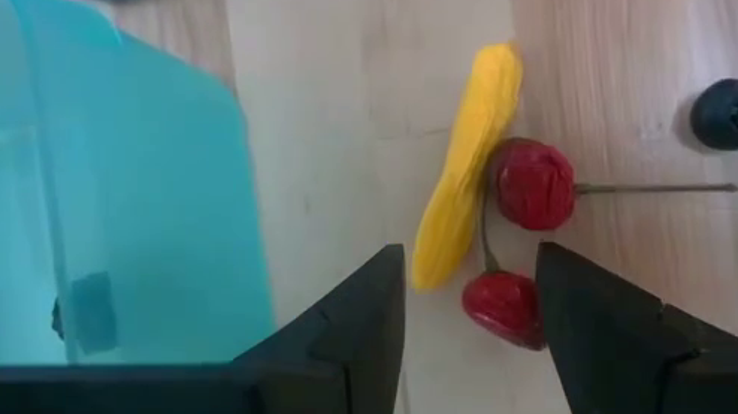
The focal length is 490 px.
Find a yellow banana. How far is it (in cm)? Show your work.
Location: (489, 102)
Edges: (427, 289), (507, 45)
Apparent size = sqrt((507 - 427)**2 + (289 - 45)**2) = 257 px
Actual size ~ 6.6 cm
Depth = focal length * actual size / apparent size = 490 * 6.6 / 257 = 12.6 cm
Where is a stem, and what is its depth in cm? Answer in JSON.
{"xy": [584, 189], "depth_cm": 12.3}
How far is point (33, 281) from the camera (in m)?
0.179
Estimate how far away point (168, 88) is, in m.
0.122
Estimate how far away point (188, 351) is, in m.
0.116
